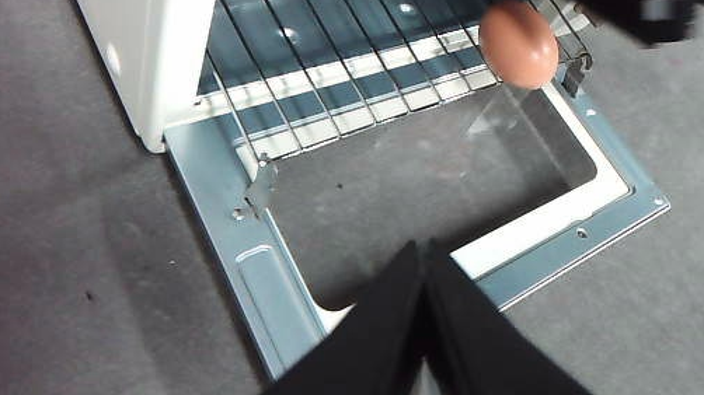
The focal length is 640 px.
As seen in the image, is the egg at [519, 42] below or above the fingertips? above
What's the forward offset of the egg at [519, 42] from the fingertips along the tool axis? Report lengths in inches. 10.6 in
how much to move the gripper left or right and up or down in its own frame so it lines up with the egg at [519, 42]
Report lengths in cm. right by 5.6 cm and down by 2.9 cm
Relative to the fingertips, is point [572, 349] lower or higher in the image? lower
